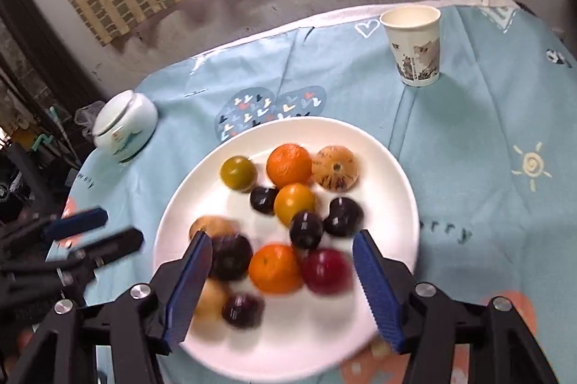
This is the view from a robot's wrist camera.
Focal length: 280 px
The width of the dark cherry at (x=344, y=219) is 1 inch.
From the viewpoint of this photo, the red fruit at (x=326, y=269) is 7 inches away.
